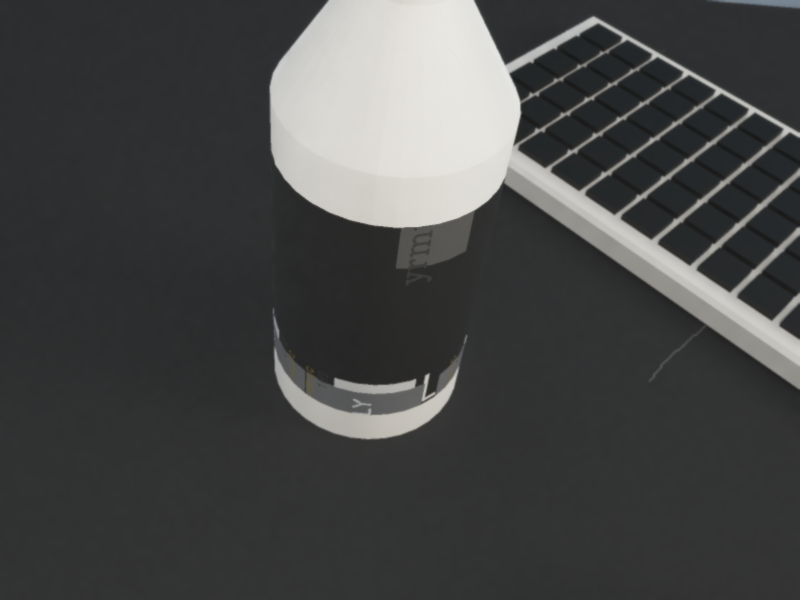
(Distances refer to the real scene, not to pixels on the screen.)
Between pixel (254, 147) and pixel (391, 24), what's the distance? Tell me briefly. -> Roughly 0.206 m in a straight line.
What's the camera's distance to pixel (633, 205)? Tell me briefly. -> 0.384 m.
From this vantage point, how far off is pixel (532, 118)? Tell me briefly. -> 0.412 m from the camera.
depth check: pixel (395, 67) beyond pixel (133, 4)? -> no
